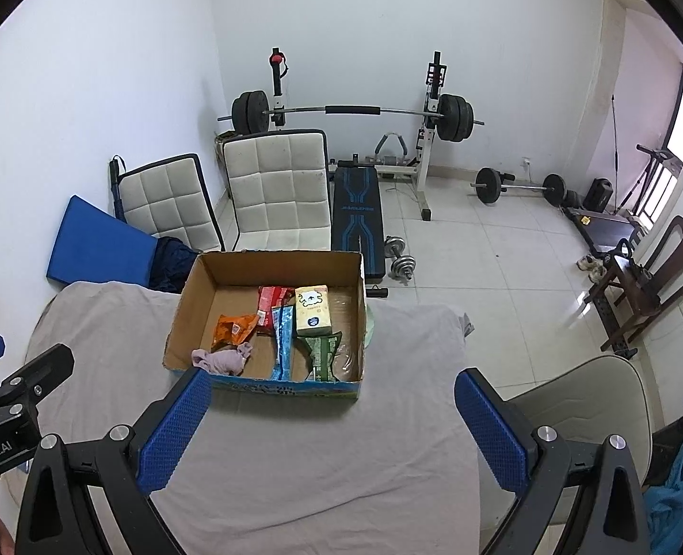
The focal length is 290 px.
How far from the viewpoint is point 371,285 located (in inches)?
54.71

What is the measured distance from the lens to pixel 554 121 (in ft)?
4.83

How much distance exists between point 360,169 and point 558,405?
1602 mm

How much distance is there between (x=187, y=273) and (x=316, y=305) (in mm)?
648

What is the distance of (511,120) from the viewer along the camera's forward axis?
5.099ft

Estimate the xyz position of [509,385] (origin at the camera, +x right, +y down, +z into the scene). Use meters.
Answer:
(0.740, 0.465, 1.065)

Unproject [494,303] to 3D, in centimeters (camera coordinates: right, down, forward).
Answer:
(78.0, 12.5, 133.8)

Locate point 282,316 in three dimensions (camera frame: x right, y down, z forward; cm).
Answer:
(-10.2, 6.8, 49.9)

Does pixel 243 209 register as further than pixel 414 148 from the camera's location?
No

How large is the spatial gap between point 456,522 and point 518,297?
4.370 ft

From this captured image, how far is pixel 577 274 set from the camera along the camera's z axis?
1.45 m

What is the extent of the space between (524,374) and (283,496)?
3.918 feet

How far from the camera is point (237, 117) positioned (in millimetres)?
1318

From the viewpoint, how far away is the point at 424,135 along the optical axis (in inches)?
61.01

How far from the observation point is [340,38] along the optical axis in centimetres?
125.5

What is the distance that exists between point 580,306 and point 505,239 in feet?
2.14

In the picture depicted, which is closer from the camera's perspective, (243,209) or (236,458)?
(236,458)

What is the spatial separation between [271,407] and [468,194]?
1953 mm

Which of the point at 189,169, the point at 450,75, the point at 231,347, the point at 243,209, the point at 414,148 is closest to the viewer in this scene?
the point at 231,347

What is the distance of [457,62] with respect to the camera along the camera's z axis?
131.6 centimetres

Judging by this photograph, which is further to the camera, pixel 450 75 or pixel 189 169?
pixel 450 75

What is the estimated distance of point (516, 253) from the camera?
1555 mm

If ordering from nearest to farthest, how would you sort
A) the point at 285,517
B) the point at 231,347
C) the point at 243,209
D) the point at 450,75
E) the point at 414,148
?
the point at 285,517
the point at 231,347
the point at 243,209
the point at 450,75
the point at 414,148
